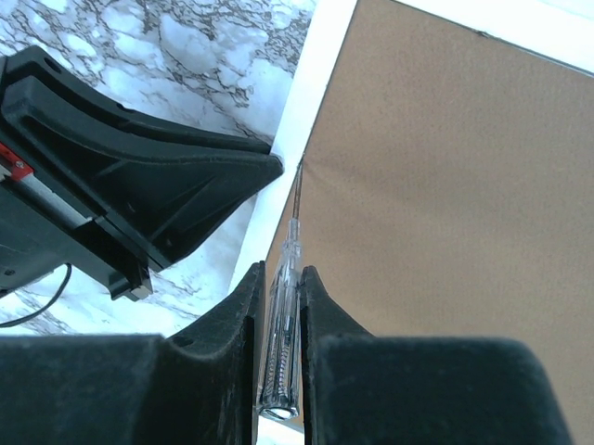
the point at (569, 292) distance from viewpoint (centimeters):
21.3
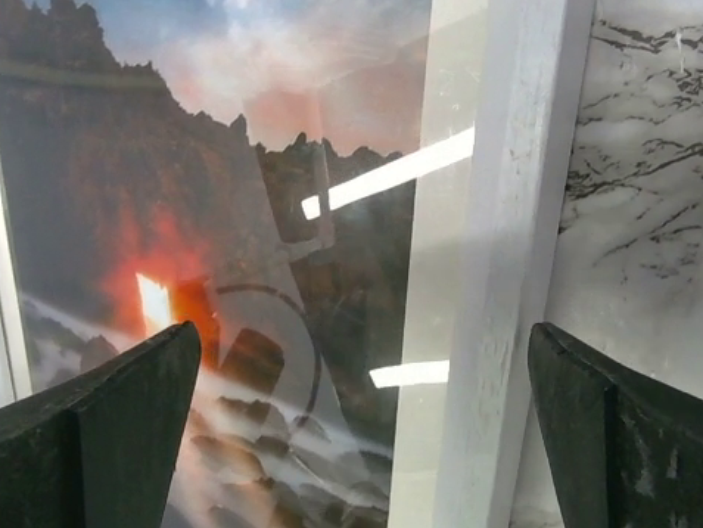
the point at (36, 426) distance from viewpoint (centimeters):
8.6
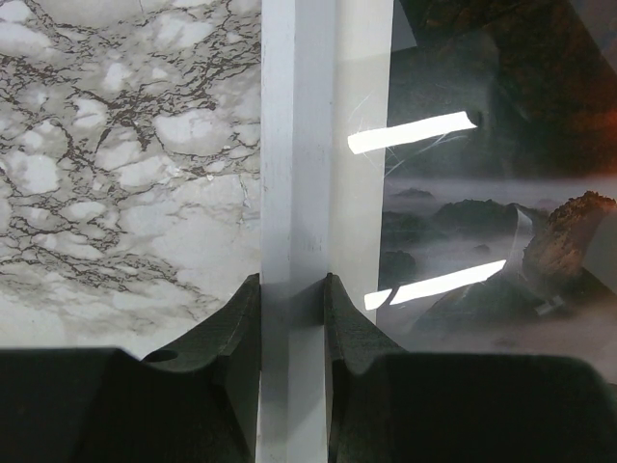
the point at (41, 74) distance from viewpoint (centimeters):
19.4
